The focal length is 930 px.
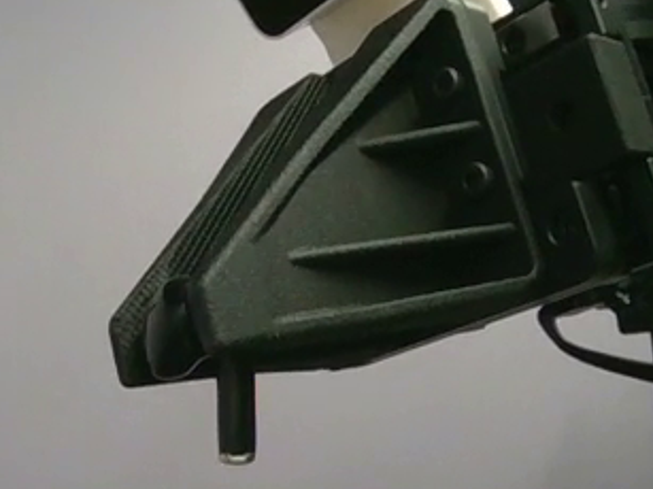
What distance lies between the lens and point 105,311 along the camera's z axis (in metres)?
0.857

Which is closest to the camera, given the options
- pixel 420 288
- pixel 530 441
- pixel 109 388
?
pixel 420 288

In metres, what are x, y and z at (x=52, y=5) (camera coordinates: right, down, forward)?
(-0.265, -0.230, 0.896)

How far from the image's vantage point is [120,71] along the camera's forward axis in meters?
0.873

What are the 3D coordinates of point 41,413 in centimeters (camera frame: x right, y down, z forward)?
(-27.1, 16.1, 86.6)

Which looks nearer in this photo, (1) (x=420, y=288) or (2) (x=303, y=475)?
(1) (x=420, y=288)

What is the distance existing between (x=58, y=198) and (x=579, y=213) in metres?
0.759

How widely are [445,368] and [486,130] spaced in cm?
61.4

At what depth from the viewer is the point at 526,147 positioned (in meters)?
0.190

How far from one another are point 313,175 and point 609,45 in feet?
0.240

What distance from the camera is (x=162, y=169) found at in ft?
2.803

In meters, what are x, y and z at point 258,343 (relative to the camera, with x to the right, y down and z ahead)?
(-0.011, 0.016, 0.147)

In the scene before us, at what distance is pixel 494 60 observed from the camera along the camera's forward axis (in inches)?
7.70

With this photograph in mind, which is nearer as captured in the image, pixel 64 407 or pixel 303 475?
pixel 303 475

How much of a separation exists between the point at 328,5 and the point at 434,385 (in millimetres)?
585

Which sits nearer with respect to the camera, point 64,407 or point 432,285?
point 432,285

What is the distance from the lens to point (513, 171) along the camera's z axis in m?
0.185

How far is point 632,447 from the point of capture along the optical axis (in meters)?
0.742

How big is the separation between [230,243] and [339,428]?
668 mm

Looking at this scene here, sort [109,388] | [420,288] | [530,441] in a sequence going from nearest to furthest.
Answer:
[420,288] < [530,441] < [109,388]

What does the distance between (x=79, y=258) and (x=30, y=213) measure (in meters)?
0.068

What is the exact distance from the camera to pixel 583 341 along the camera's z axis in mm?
760

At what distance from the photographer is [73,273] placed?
0.869 meters
